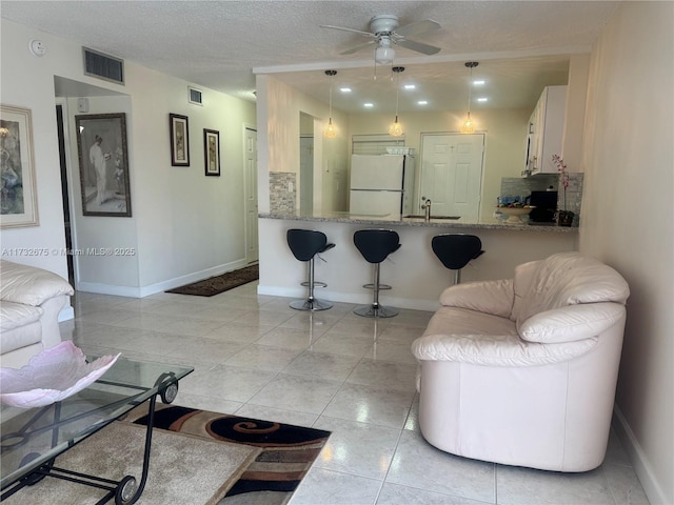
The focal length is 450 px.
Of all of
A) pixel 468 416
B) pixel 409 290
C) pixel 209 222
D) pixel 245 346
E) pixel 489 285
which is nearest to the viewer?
pixel 468 416

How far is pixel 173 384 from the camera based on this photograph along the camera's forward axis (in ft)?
6.47

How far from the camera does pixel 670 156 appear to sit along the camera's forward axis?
1906 millimetres

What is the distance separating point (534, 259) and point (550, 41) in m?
1.91

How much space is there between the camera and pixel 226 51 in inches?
163

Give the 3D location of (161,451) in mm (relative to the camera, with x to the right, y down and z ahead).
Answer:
(-846, 963, 2158)

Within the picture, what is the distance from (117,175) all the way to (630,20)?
4702mm

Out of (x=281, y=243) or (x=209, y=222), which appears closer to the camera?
(x=281, y=243)

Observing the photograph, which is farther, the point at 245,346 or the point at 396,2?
the point at 245,346

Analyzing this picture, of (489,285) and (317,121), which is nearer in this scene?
(489,285)

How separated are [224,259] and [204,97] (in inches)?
87.5

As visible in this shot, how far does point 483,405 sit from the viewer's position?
6.62 feet

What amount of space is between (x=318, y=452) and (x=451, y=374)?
0.75 m

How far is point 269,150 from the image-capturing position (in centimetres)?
490

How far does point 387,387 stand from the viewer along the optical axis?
2881 millimetres

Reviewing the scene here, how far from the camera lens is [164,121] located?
5133 millimetres

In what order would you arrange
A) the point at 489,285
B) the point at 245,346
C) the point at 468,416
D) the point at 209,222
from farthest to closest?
the point at 209,222 → the point at 245,346 → the point at 489,285 → the point at 468,416

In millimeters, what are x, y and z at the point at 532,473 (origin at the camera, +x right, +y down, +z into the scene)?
(889, 1008, 2035)

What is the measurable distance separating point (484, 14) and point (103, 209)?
4.24m

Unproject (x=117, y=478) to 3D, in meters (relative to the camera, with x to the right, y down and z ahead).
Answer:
(-0.96, 0.99, 1.95)

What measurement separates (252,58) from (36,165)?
215 centimetres

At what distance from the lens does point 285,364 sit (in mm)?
3225

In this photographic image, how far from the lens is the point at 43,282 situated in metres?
2.91
